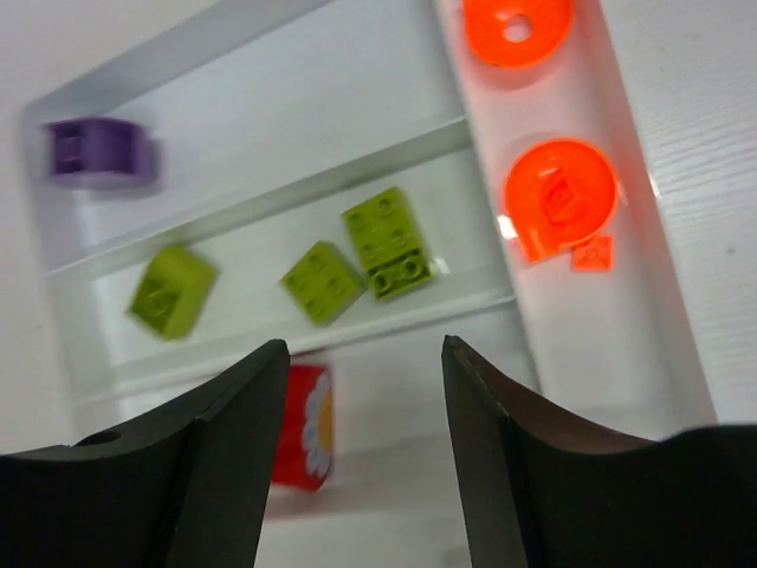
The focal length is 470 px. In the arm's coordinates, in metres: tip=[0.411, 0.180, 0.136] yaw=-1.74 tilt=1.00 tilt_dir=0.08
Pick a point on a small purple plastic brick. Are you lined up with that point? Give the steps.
Small purple plastic brick: pixel (96, 153)
Where the gripper would land if it went straight down: (438, 338)
Gap right in the image ≈ -0.174 m
Gap up in the image ≈ 0.102 m
Image right, in the arm's axes = (cos(yaw), sin(yaw)) = (cos(-1.74), sin(-1.74)) = (-0.168, -0.986)
Image up, in the arm's axes = (-sin(yaw), cos(yaw)) = (0.986, -0.168)
Move = gap right · image right + gap up · image up = -0.174 · (-0.168, -0.986) + 0.102 · (0.986, -0.168) = (0.130, 0.154) m
Target = tip + move = (0.411, 0.180) + (0.130, 0.154) = (0.541, 0.334) m
Length of the move = √(0.130² + 0.154²) = 0.202 m
Lined up (within 0.02 m)? 0.202 ≥ 0.02, so no
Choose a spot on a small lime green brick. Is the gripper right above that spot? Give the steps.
Small lime green brick: pixel (178, 278)
Where the gripper would land if it went straight down: (438, 338)
Gap right in the image ≈ -0.140 m
Gap up in the image ≈ 0.034 m
Image right, in the arm's axes = (cos(yaw), sin(yaw)) = (cos(-1.74), sin(-1.74)) = (-0.168, -0.986)
Image up, in the arm's axes = (-sin(yaw), cos(yaw)) = (0.986, -0.168)
Move = gap right · image right + gap up · image up = -0.140 · (-0.168, -0.986) + 0.034 · (0.986, -0.168) = (0.057, 0.132) m
Target = tip + move = (0.411, 0.180) + (0.057, 0.132) = (0.468, 0.312) m
Length of the move = √(0.057² + 0.132²) = 0.144 m
Lined up (within 0.02 m)? 0.144 ≥ 0.02, so no
